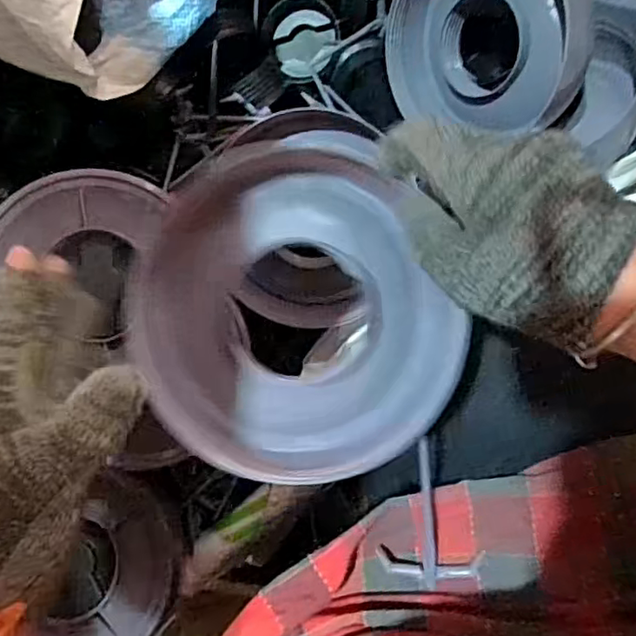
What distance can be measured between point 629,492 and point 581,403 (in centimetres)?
8.0

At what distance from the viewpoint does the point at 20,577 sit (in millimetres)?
235

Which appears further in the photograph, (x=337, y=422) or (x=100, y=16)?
(x=100, y=16)

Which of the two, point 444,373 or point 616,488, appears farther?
point 616,488

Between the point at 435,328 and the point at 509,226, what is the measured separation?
0.314 feet

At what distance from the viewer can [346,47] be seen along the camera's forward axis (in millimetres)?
546

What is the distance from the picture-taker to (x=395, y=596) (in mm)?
398

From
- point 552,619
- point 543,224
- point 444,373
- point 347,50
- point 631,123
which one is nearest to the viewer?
point 543,224

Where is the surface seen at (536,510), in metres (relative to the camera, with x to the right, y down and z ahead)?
(0.133, 0.116, 0.382)

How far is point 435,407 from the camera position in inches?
11.94

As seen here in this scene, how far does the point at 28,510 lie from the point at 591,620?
14.03 inches

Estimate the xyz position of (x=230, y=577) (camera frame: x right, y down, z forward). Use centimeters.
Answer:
(-7.8, 23.2, 56.2)

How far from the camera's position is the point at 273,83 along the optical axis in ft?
1.801

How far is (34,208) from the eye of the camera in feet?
1.258

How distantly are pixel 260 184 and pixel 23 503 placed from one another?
17.9 cm

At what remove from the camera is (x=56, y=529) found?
0.240m

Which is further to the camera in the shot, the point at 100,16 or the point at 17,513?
the point at 100,16

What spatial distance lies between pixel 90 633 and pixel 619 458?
1.259 ft

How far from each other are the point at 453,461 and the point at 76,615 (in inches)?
11.23

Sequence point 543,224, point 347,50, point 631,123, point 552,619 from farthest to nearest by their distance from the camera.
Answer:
point 347,50 > point 631,123 > point 552,619 > point 543,224

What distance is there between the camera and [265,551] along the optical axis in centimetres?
56.4

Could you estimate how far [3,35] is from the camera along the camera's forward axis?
1.400ft

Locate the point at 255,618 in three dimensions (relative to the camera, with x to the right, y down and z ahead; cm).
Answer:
(-3.7, 17.8, 37.3)
